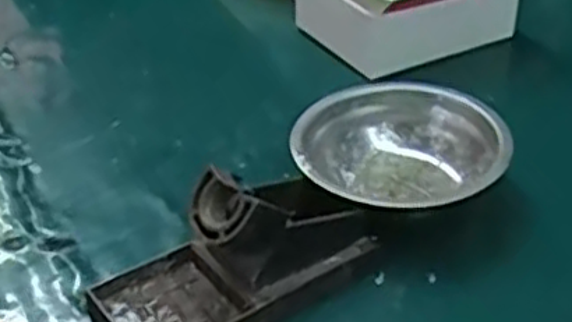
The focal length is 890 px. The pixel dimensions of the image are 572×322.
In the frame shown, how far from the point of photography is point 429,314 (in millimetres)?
473

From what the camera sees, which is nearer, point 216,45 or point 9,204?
point 9,204

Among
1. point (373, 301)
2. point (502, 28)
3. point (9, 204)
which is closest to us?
point (373, 301)

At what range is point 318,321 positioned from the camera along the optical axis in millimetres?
461

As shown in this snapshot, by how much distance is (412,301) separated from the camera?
18.93 inches

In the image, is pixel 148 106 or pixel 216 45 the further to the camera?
pixel 216 45

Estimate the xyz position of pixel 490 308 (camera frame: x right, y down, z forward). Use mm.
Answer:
(109, 79, 475)

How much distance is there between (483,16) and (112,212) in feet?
1.077

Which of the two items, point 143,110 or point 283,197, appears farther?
point 143,110

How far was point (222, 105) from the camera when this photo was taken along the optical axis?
649mm

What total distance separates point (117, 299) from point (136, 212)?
8.6 centimetres

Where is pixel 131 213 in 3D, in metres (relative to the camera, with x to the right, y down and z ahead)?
(-0.095, 0.033, 0.548)

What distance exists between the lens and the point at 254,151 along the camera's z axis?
1.999ft

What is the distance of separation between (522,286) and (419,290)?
0.056 m

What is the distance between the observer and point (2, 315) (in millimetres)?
469

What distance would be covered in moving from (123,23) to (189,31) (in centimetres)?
6.1

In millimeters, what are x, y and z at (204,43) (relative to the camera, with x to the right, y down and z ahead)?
(-67, -96, 726)

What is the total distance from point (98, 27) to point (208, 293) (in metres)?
0.366

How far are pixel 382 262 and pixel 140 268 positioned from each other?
134 millimetres

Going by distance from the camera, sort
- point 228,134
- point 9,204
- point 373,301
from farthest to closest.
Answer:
point 228,134 > point 9,204 > point 373,301

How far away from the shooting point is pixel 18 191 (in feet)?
1.849

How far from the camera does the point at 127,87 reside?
25.63 inches

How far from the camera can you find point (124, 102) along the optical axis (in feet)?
2.099
